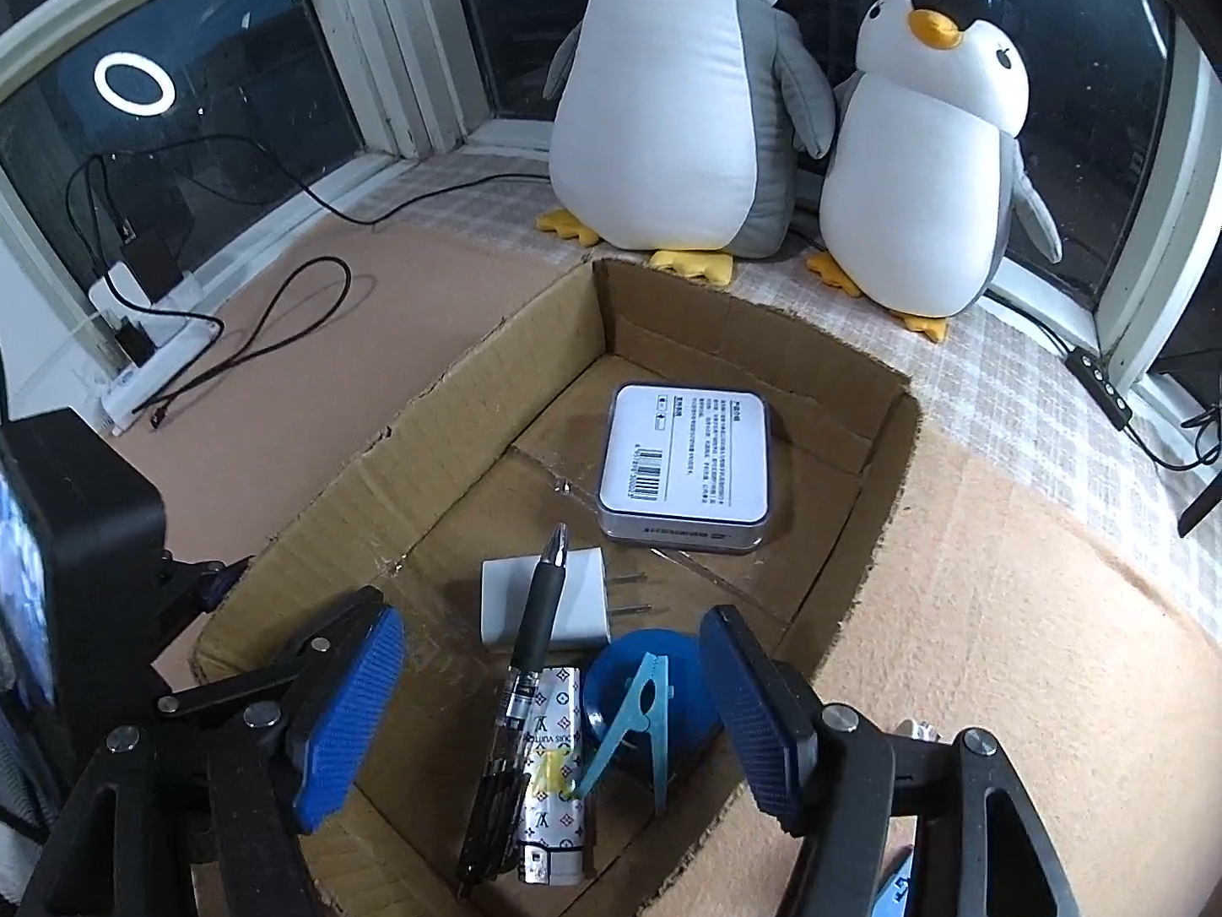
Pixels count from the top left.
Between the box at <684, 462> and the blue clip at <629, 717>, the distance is 10 cm.
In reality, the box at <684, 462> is 7 cm wide.
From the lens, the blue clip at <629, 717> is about 16 cm away.
